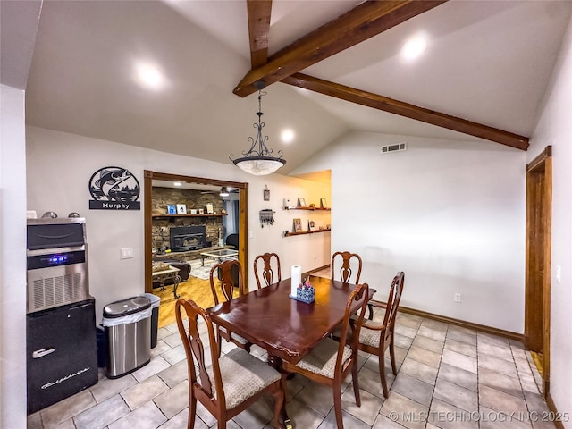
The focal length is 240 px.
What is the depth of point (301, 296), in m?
2.170
